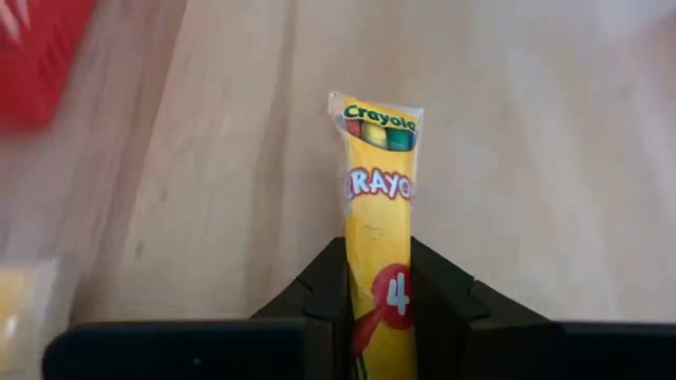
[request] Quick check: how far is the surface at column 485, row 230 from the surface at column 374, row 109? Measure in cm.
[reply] 7.2
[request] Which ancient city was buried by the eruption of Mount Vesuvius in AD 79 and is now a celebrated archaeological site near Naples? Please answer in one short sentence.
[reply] The city was Pompeii.
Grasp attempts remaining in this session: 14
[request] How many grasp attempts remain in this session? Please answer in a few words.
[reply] 14 grasp attempts.
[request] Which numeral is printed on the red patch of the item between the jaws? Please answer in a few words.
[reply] The numeral 4.
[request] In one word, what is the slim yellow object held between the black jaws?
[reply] Packet
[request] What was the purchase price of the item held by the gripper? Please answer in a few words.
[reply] Cannot be determined from the photo.
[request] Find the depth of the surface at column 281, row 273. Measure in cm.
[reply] 11.4
